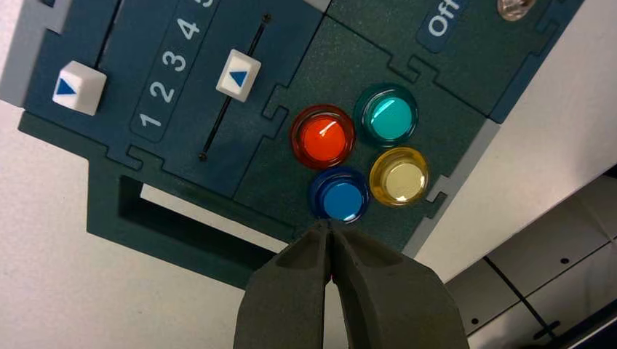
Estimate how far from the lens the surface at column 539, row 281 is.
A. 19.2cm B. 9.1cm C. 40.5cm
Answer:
C.
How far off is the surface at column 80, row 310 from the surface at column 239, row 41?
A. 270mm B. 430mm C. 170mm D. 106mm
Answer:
A.
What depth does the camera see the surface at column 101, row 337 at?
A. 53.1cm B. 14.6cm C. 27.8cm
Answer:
C.
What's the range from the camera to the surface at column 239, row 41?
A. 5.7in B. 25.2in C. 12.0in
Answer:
A.
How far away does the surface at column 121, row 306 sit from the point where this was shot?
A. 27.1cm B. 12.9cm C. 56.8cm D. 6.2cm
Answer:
A.
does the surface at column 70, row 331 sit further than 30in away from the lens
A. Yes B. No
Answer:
B.
